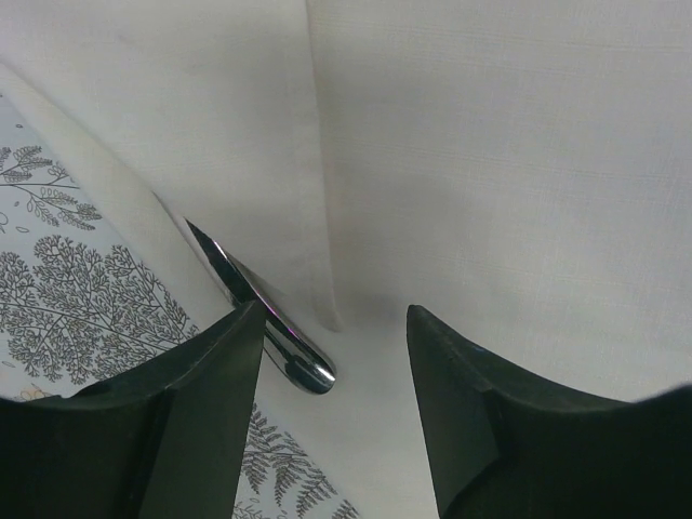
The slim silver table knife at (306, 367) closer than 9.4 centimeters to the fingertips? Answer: Yes.
